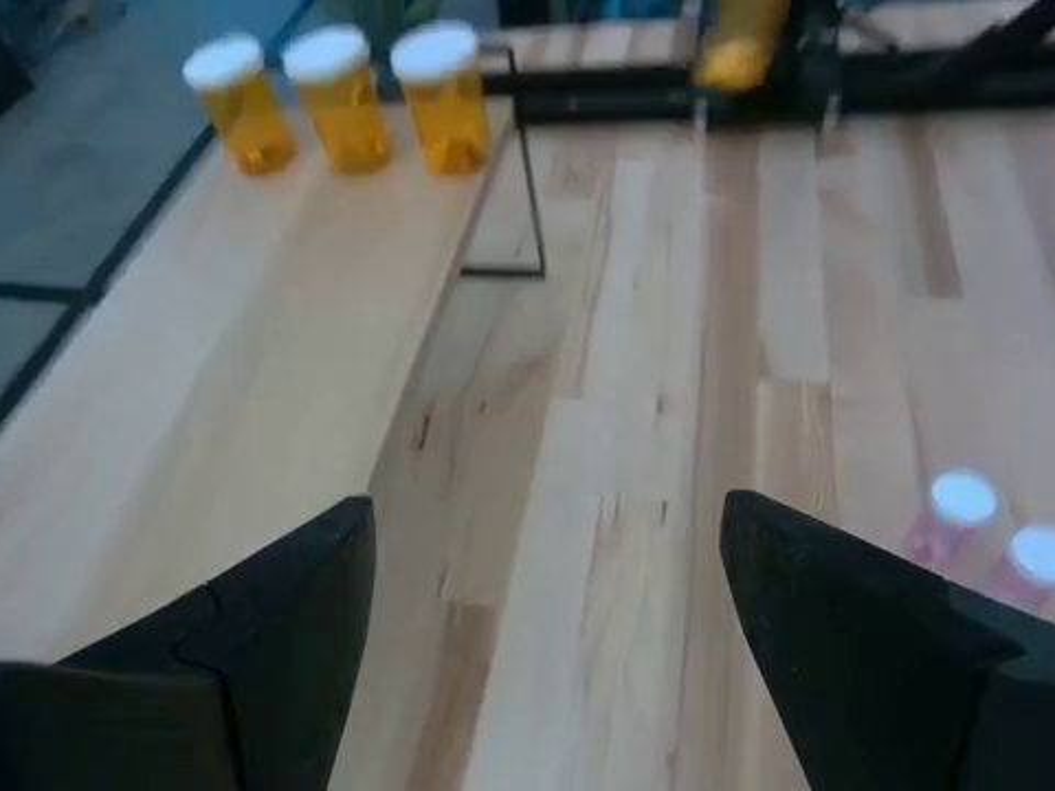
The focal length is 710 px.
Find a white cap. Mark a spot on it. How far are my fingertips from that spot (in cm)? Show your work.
Where the fingertips would meet: at (547, 527), depth ≈ 11.0 cm
White cap: at (438, 47), depth ≈ 36.3 cm
Ahead = object depth − fingertip depth = 36.3 − 11.0 = 25.3 cm
Right of the fingertips ≈ -3.2 cm
Down from the fingertips ≈ -20.1 cm
Total distance = √(ahead² + right² + down²) = √(25.3² + (-3.2)² + (-20.1)²) = 32.5 cm
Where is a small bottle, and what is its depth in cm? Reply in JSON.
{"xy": [961, 508], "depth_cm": 32.1}
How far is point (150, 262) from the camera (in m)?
0.41
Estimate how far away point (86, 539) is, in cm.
29.2
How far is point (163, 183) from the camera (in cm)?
236.6
